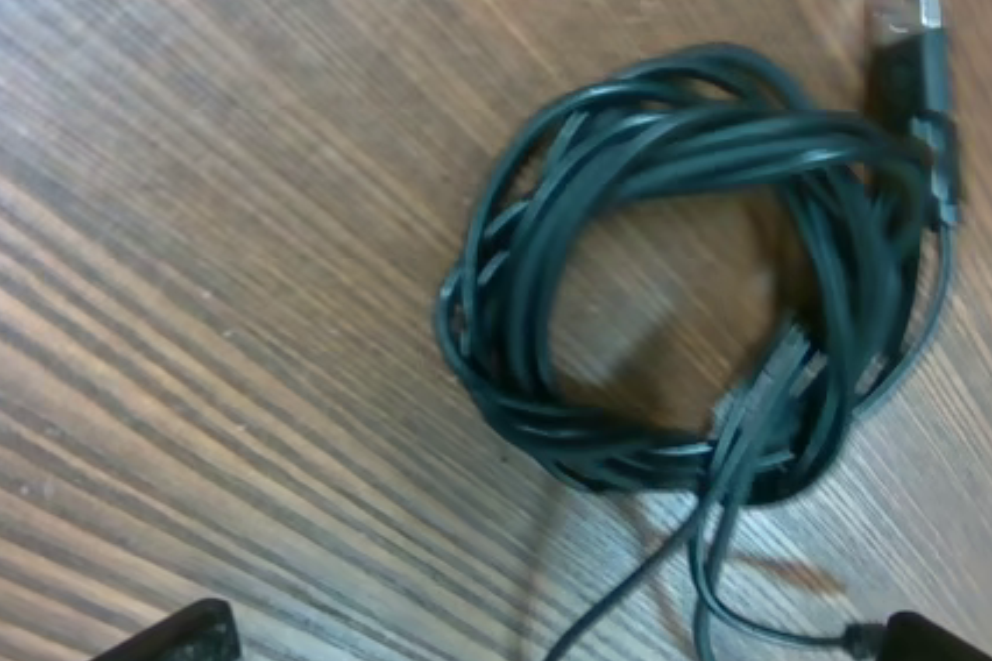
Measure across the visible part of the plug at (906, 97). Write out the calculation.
Physical size ~ 1.7 cm
Opposite edges: (866, 102), (951, 93)
Apparent size = sqrt((951 - 866)**2 + (102 - 93)**2) = 85 px
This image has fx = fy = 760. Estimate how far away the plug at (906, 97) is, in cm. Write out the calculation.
Distance from the camera = focal length * physical size / apparent size = 760 * 1.7 / 85 = 15.2 cm
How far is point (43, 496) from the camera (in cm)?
13.4
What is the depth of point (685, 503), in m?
0.19
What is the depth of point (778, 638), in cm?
21.8
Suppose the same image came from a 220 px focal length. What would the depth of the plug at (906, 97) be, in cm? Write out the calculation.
Distance from the camera = focal length * physical size / apparent size = 220 * 1.7 / 85 = 4.4 cm
